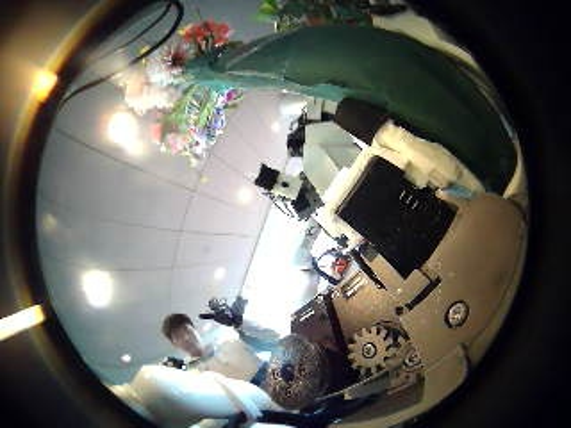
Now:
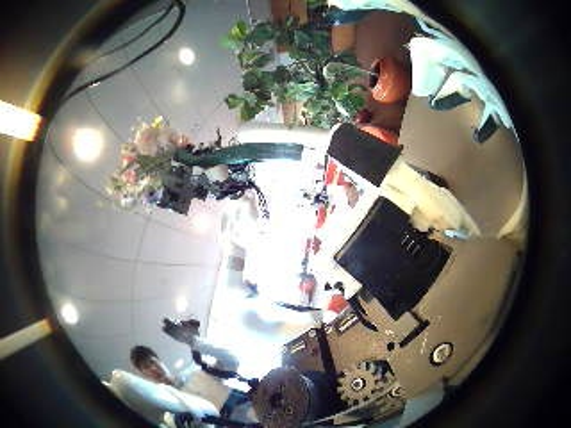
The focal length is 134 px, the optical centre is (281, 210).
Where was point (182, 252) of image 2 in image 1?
[225, 222]
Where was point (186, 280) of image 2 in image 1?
[227, 249]
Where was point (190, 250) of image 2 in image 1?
[232, 220]
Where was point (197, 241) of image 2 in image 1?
[239, 212]
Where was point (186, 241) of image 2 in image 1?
[229, 212]
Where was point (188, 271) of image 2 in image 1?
[229, 240]
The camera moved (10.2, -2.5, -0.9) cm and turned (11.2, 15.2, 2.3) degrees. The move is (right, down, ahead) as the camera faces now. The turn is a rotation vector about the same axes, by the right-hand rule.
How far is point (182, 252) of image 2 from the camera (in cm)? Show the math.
Match in image 1: (225, 222)
Lens distortion: too large to triangulate
Depth ~ 166.2 cm
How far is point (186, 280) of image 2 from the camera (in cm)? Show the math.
Match in image 1: (227, 249)
Lens distortion: too large to triangulate
Depth ~ 171.3 cm
